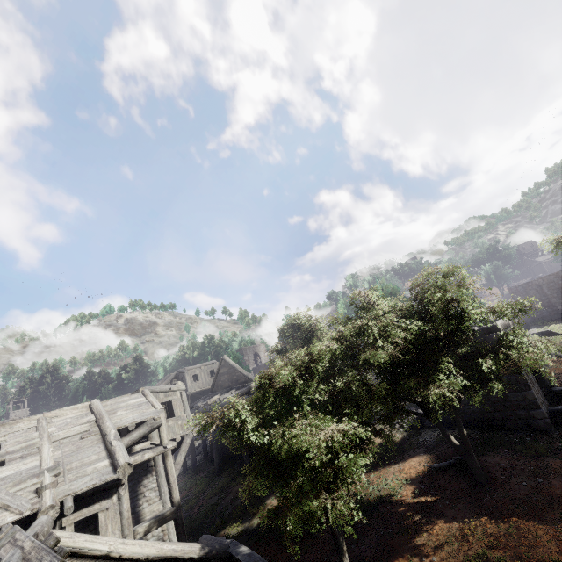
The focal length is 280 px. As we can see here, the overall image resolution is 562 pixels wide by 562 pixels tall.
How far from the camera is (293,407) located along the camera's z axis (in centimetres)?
985

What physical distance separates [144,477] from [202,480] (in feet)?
30.9

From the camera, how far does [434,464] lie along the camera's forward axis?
42.3 feet

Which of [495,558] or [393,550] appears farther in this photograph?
[393,550]

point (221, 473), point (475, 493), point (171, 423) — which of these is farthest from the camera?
point (221, 473)

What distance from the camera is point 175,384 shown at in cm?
1792

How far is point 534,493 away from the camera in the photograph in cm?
936

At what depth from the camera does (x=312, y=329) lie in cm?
1869

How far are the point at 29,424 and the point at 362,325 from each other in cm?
1552

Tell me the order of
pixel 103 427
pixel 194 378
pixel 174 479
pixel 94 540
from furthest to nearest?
1. pixel 194 378
2. pixel 174 479
3. pixel 103 427
4. pixel 94 540

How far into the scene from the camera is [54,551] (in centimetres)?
415

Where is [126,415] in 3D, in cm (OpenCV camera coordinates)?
(-764, 668, 1392)

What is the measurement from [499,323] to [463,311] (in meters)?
7.21

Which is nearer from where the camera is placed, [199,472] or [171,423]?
[171,423]

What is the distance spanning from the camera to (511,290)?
41.0 m

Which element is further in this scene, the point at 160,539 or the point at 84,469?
the point at 160,539

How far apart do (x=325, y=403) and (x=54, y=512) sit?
29.9 ft

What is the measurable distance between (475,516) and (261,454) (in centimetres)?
740

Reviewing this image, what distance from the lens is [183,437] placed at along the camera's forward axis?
17031 millimetres

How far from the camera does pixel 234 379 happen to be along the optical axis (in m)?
26.3

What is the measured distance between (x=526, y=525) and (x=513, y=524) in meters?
0.32

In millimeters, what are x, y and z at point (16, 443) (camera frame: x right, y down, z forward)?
(-10975, 6716, 11648)

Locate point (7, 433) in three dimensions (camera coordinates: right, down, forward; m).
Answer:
(-11.87, 6.61, 12.20)
